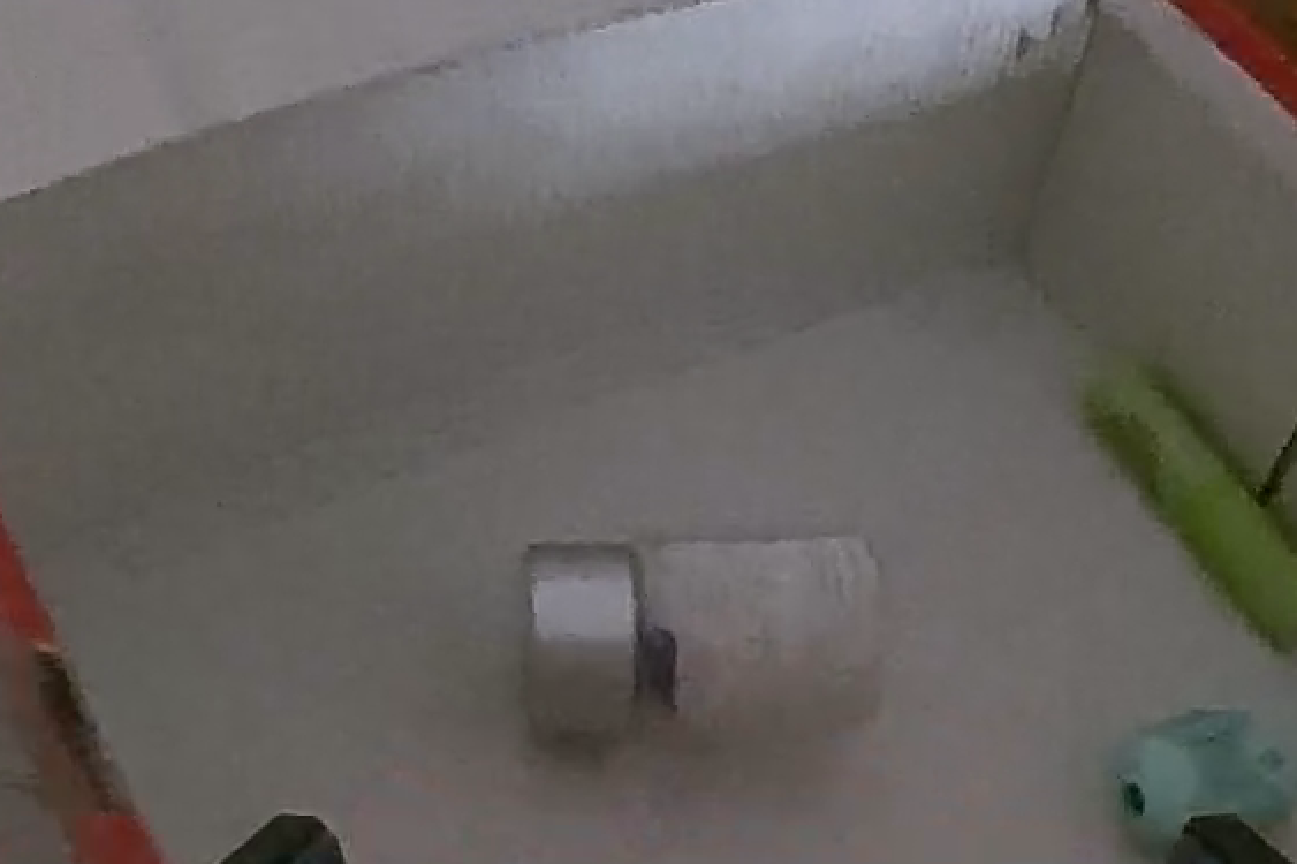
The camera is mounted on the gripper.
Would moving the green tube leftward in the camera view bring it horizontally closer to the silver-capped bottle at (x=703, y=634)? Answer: yes
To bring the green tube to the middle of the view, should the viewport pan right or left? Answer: right
